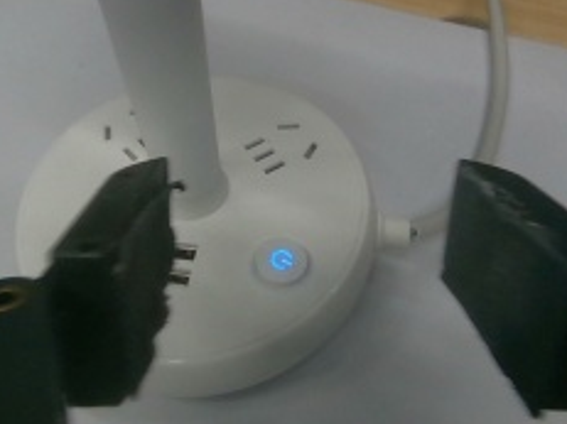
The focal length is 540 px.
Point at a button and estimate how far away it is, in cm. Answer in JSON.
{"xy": [281, 256], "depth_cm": 15.7}
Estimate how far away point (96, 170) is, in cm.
18.3
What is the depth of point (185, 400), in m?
0.162
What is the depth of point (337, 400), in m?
0.160
